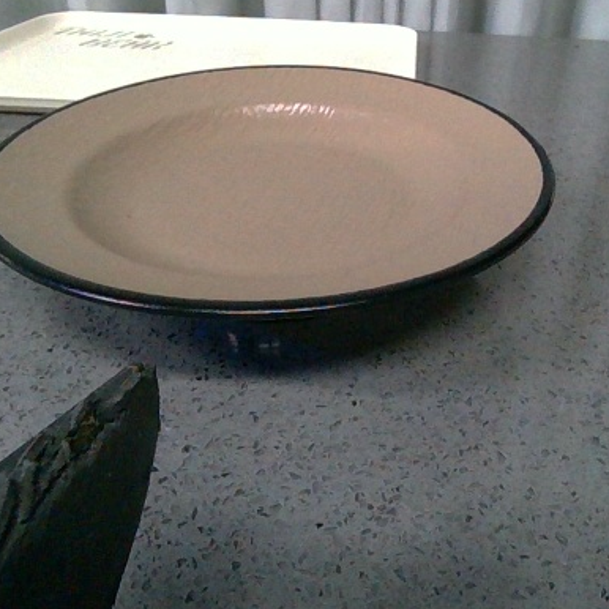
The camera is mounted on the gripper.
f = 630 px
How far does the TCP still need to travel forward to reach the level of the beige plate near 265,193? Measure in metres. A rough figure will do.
Estimated 0.19 metres.
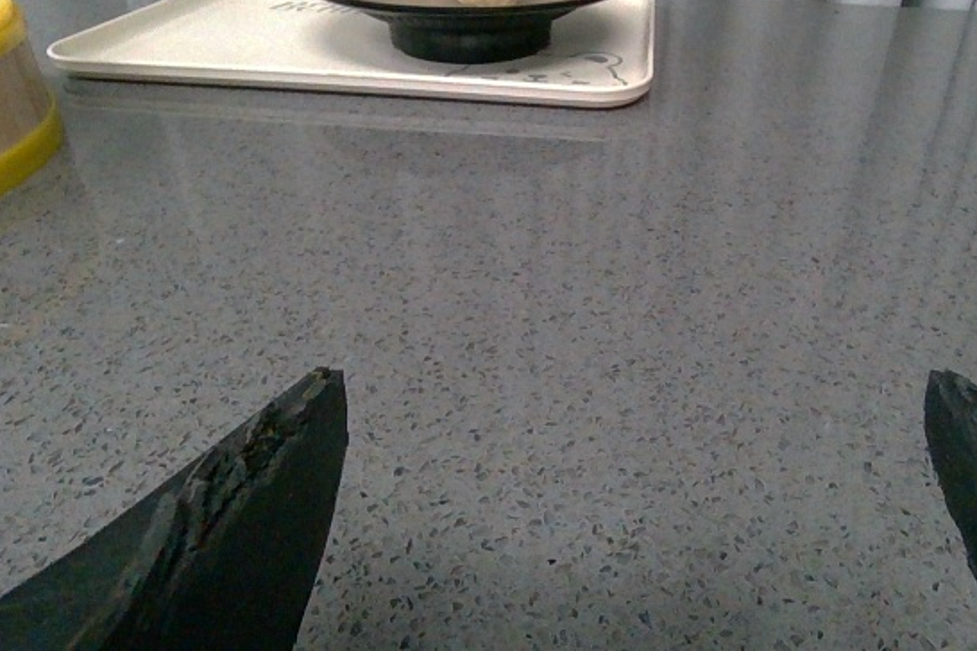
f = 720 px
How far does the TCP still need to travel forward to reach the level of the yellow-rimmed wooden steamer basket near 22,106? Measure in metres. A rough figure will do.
Estimated 0.23 metres.
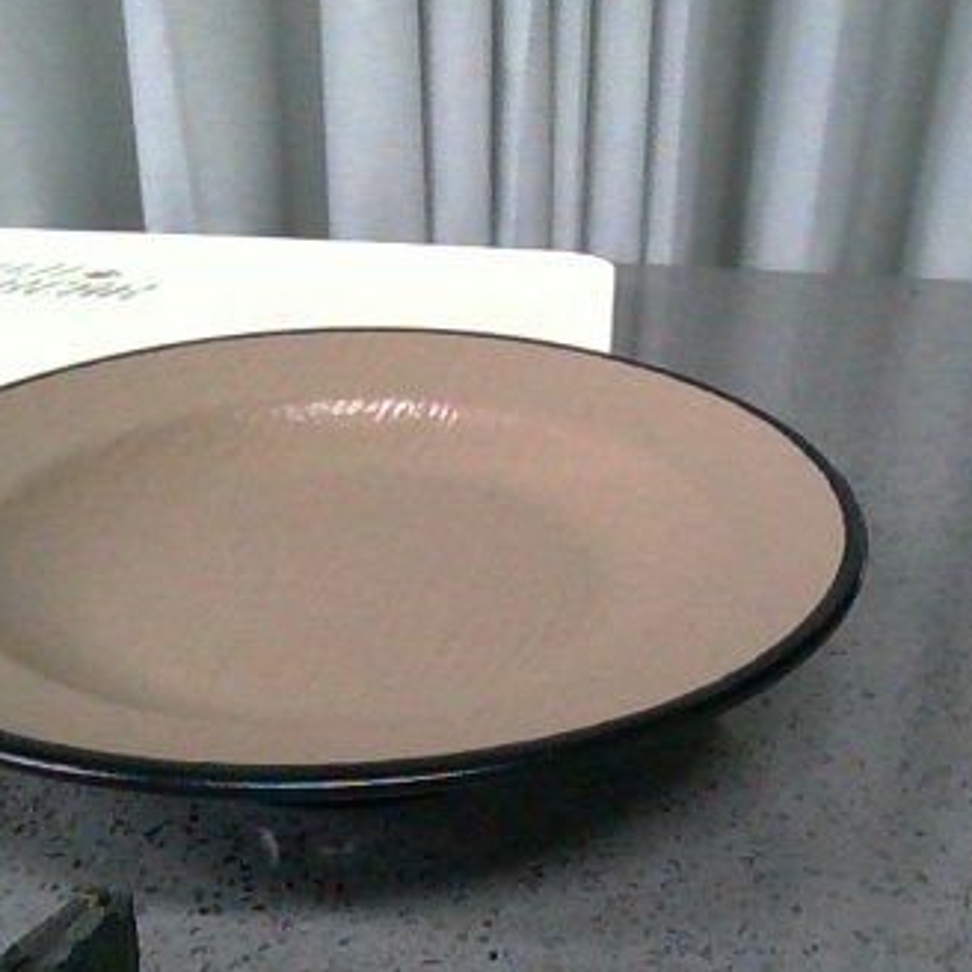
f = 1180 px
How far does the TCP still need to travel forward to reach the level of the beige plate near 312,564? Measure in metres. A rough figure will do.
Estimated 0.19 metres.
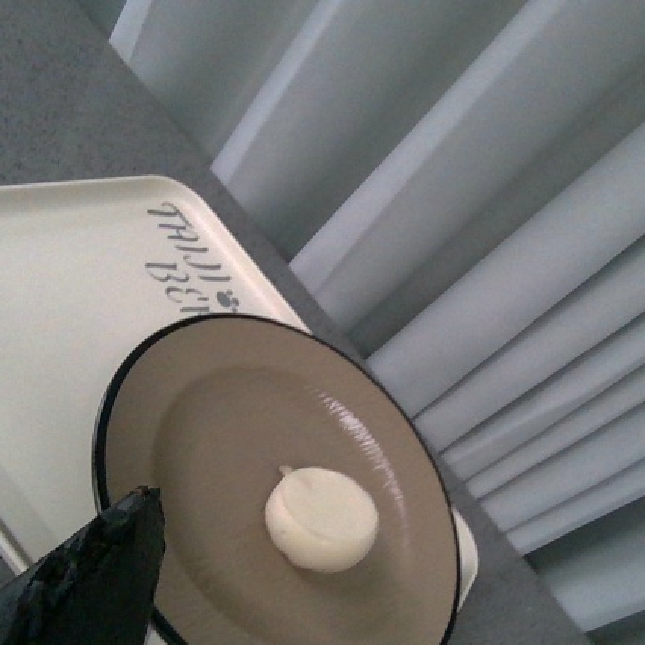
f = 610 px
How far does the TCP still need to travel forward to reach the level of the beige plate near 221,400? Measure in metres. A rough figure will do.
Estimated 0.21 metres.
